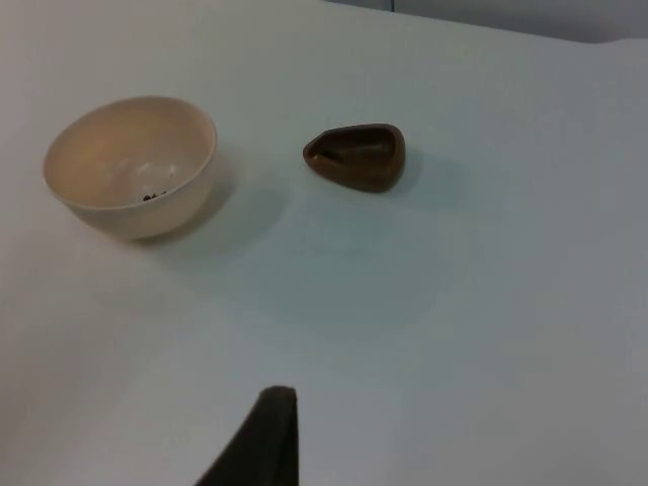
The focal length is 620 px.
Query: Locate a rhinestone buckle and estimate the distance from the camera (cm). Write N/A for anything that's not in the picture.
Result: N/A
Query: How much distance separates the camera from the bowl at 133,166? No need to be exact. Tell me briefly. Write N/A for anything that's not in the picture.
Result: Somewhere near 59 cm.
